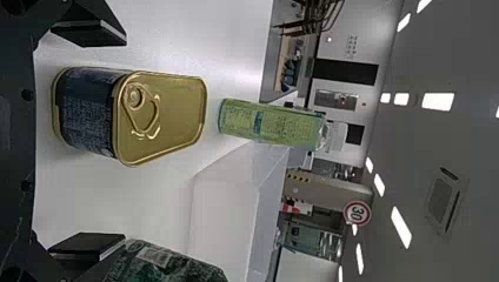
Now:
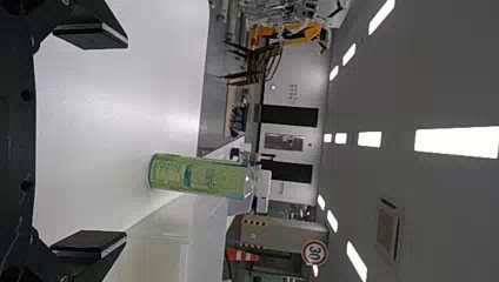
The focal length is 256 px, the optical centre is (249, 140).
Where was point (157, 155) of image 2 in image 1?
[226, 100]
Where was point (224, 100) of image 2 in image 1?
[276, 52]
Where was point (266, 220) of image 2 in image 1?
[309, 177]
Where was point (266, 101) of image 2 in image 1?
[320, 55]
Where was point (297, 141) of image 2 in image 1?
[350, 100]
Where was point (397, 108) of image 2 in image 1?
[481, 66]
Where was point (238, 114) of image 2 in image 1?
[290, 68]
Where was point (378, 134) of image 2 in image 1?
[450, 96]
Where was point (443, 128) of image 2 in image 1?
out of view
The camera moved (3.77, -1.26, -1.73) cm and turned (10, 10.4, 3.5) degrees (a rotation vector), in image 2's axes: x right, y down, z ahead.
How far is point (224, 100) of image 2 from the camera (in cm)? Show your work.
Match in image 1: (276, 52)
Lens distortion: small
Without the rotation = (276, 52) rotated by (-10, -10.4, -3.5) degrees = (225, 100)
Parallax in x = 225 - 224 = 1 px, too small to triangulate
Depth by eye ~ 463.5 cm
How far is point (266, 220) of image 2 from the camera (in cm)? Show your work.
Match in image 1: (309, 177)
Lens distortion: small
Without the rotation = (309, 177) rotated by (-10, -10.4, -3.5) degrees = (266, 220)
Parallax in x = 266 - 266 = 0 px, too small to triangulate
Depth by eye ~ 853.3 cm
